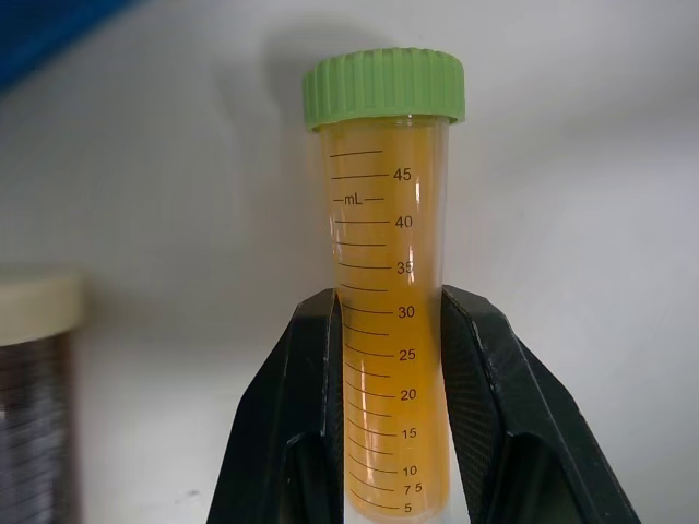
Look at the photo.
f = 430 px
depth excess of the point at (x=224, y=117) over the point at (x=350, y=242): 0.020 m
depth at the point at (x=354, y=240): 0.089 m
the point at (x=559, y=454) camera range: 0.057 m
